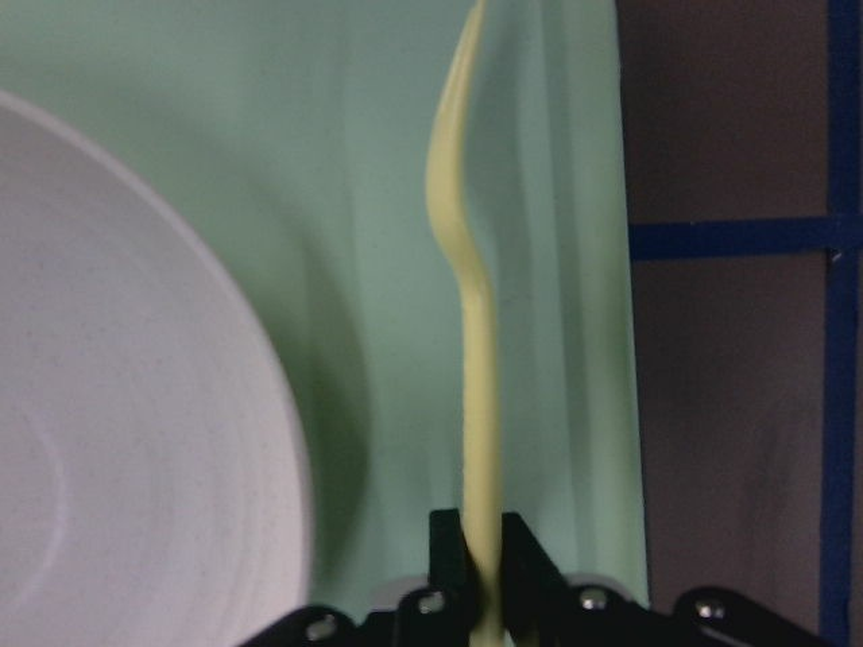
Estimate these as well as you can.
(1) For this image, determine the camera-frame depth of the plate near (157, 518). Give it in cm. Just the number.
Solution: 16.0
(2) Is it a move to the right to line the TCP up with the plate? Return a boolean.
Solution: false
